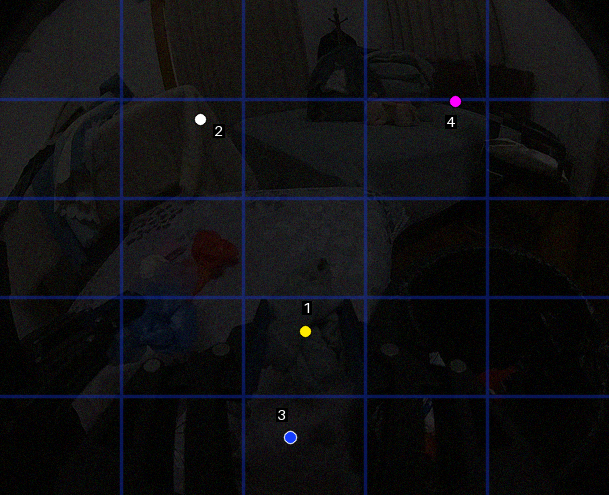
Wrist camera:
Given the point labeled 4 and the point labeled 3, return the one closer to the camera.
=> the point labeled 3
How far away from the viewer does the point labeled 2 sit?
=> 48.4 cm
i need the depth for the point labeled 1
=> 11.1 cm
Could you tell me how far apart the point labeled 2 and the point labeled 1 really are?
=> 59.1 cm
